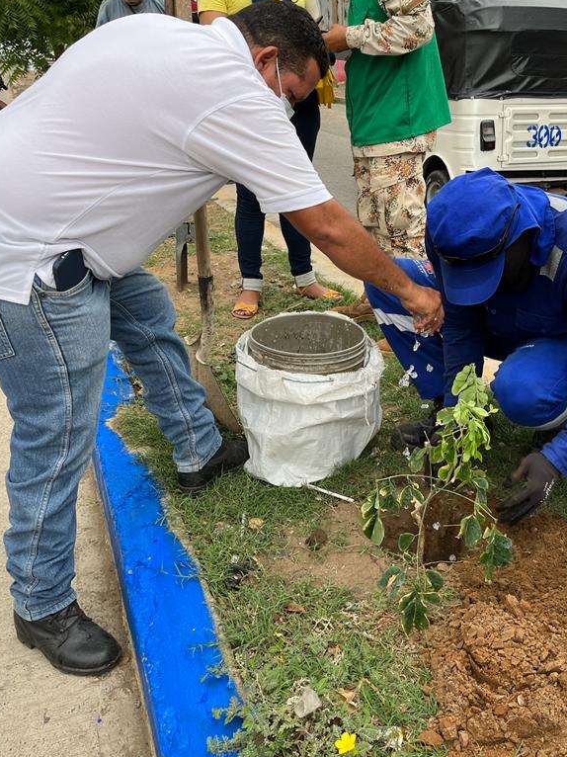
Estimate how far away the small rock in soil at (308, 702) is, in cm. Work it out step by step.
Endpoints: (293, 713), (316, 693)
True span ≈ 7.2 cm
Span in the image = √((316 − 293)² + (713 − 693)²) = 30 px
Focal length ≈ 750 px
Depth = focal length × true span / span in the image = 750 × 7.2 / 30 = 180.0 cm
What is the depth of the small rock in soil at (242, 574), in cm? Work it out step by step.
Endpoints: (251, 559), (228, 588)
True span ≈ 11.1 cm
Span in the image = √((251 − 228)² + (588 − 559)²) = 37 px
Depth = focal length × true span / span in the image = 750 × 11.1 / 37 = 225.0 cm
